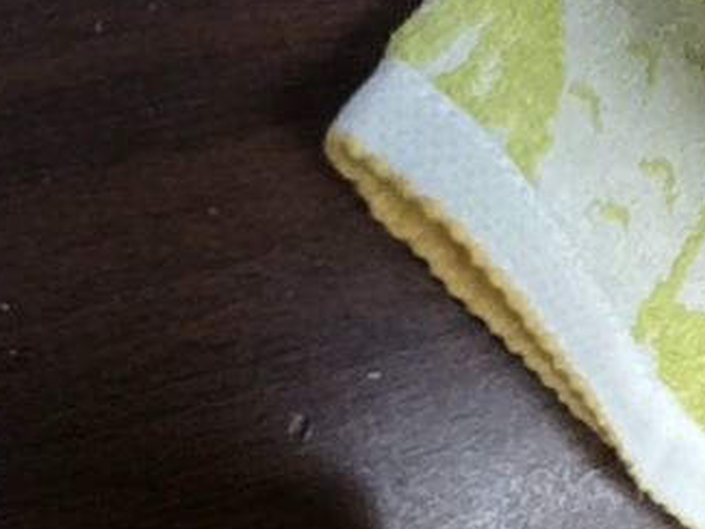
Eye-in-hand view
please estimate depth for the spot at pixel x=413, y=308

10.8 cm

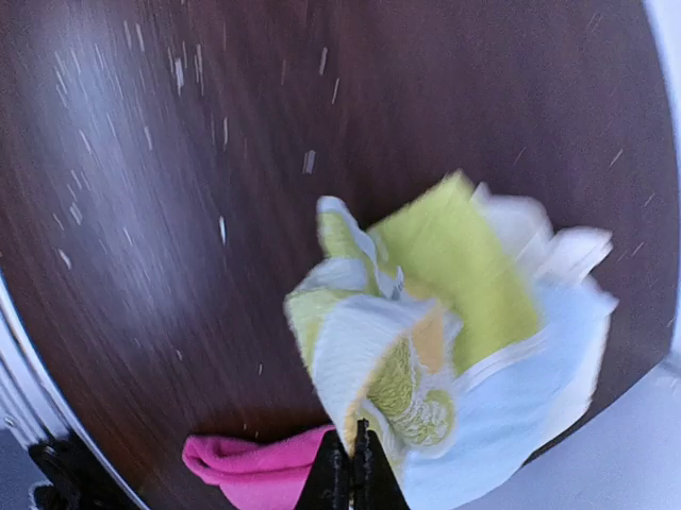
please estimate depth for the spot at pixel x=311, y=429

26.3 cm

